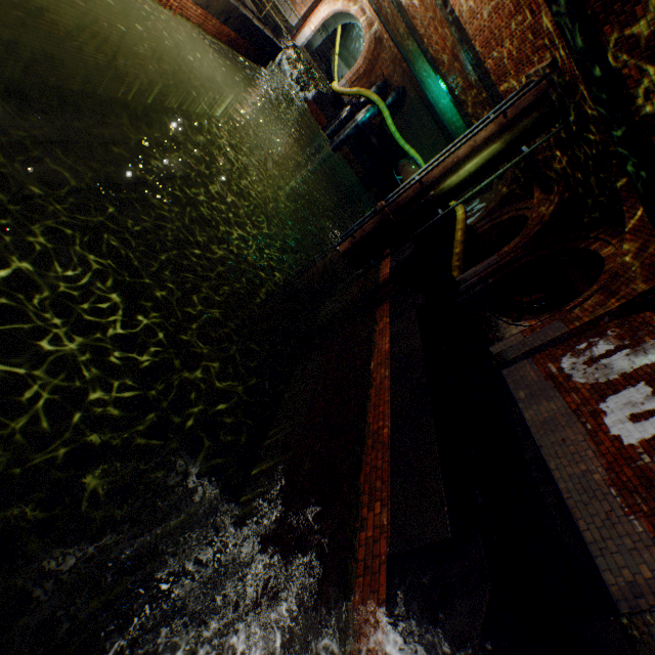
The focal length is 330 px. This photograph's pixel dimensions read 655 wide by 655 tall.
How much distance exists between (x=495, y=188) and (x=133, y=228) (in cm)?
1480

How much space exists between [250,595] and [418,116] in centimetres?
2578

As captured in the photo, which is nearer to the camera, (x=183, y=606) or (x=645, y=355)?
(x=183, y=606)

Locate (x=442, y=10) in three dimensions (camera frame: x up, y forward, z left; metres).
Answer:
(8.30, 8.58, -3.02)

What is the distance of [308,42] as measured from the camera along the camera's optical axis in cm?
2339

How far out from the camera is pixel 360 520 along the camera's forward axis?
157 inches

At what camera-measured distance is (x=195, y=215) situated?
12.1 meters

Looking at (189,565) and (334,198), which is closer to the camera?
(189,565)

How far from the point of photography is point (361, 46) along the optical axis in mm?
27719

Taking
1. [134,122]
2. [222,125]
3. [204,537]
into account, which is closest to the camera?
[204,537]

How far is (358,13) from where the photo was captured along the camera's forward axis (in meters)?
19.8

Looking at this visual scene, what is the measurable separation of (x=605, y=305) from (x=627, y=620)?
5231mm

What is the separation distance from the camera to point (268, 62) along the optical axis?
15867mm

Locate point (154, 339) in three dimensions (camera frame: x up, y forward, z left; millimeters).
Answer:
(-288, 8023, 4250)

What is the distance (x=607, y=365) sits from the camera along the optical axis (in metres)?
5.83

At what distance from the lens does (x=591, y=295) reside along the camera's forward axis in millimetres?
7176

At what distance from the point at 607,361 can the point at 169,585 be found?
8217mm

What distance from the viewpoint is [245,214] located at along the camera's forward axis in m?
15.6

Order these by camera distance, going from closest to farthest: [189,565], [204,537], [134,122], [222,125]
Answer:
[189,565]
[204,537]
[134,122]
[222,125]

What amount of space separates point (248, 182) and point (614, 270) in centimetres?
1639

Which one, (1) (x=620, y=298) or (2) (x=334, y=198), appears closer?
(1) (x=620, y=298)

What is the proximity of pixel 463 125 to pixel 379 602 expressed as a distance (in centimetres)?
1952

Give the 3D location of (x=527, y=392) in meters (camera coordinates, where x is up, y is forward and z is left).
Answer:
(-1.30, 6.54, -4.00)
